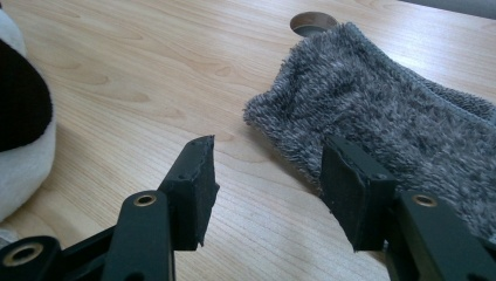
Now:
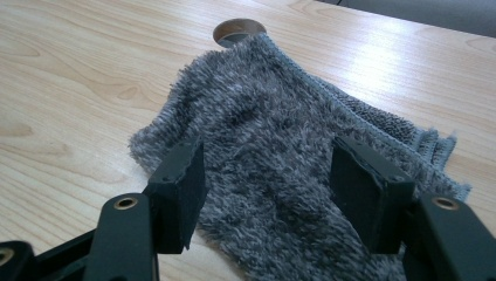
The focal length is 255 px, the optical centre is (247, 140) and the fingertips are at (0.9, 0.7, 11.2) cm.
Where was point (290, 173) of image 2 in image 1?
[387, 134]
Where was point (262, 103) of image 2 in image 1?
[359, 79]
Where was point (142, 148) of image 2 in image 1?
[261, 109]
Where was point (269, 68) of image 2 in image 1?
[355, 53]
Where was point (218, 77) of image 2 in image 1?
[322, 56]
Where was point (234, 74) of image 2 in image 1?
[333, 54]
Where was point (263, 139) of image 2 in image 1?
[362, 107]
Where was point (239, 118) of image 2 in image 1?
[339, 90]
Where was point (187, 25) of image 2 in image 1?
[265, 16]
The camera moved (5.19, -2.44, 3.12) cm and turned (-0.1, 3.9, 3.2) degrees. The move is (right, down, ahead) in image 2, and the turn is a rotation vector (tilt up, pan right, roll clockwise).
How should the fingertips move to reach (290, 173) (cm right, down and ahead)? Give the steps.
Match in image 1: (387, 134)
Lens distortion: small
Without the rotation = (387, 134) rotated by (0.1, -3.9, -3.2) degrees = (365, 127)
Disparity in x = 365 - 290 = 75 px
Pixels from centre = 365 - 247 = 118 px
Depth = (focal length * move right - pixels from centre * move ahead) / disparity = (255 * 5.19 - 118 * 3.12) / 75 = (1323.45 - 368.16) / 75 = 955.29 / 75 = 12.7 cm
Right of the camera = (x - centre x) * depth / focal length = (290 - 247) * 12.7 / 255 = 2.1 cm
Down from the camera = (y - centre y) * depth / focal length = (173 - 140) * 12.7 / 255 = 1.6 cm
Offset = (right, down, depth) - fingertips = (2.1, 1.6, 12.7) - (0.9, 0.7, 11.2) = (1.2, 0.9, 1.5) cm
Is that point where the fingertips would close? maybe
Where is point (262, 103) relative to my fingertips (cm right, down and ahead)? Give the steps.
Match in image 1: (359, 79)
Lens distortion: small
Without the rotation = (359, 79) rotated by (0.1, -3.9, -3.2) degrees = (335, 75)
Disparity in x = 335 - 262 = 73 px
Pixels from centre = 335 - 247 = 88 px
Depth = (focal length * move right - pixels from centre * move ahead) / disparity = (255 * 5.19 - 88 * 3.12) / 73 = (1323.45 - 274.56) / 73 = 1048.89 / 73 = 14.4 cm
Right of the camera = (x - centre x) * depth / focal length = (262 - 247) * 14.4 / 255 = 0.8 cm
Down from the camera = (y - centre y) * depth / focal length = (103 - 140) * 14.4 / 255 = -2.1 cm
Offset = (right, down, depth) - fingertips = (0.8, -2.1, 14.4) - (0.9, 0.7, 11.2) = (-0.1, -2.8, 3.2) cm
Is that point where the fingertips would close? no
